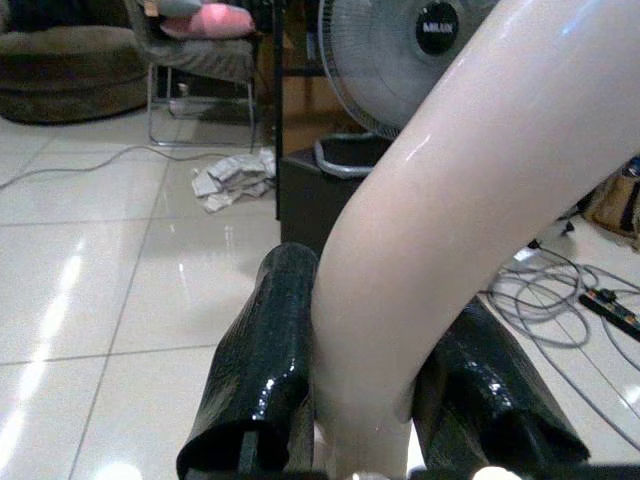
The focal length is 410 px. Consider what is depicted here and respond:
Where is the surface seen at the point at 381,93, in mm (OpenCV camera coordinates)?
(119, -278, 812)

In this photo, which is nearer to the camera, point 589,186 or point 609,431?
point 589,186

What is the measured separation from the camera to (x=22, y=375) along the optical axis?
2.652 feet

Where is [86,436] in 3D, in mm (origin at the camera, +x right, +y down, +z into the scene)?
(-418, 361, 723)

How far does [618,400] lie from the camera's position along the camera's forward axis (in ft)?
2.74

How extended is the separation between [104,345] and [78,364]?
0.190ft

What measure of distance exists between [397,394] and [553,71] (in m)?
0.06

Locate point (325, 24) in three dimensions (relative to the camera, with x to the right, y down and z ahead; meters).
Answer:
(0.007, -0.381, 0.745)

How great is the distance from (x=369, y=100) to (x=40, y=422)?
2.828 ft

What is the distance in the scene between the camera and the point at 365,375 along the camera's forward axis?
0.06 m

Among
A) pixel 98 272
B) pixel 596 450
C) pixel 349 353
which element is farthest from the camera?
pixel 98 272

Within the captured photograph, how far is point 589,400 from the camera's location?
83.3 cm

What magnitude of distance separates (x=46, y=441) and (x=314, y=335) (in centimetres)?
88.0

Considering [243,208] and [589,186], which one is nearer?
[589,186]

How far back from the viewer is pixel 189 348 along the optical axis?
2.863ft

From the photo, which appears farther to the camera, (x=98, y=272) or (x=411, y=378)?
(x=98, y=272)

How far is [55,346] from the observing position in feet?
2.83

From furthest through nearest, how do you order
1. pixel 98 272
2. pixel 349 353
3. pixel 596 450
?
pixel 98 272 → pixel 596 450 → pixel 349 353

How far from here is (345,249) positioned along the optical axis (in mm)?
60

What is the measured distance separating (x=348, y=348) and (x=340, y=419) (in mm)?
15

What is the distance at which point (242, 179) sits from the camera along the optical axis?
133.6cm

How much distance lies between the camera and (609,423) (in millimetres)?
795

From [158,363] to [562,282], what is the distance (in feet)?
3.40
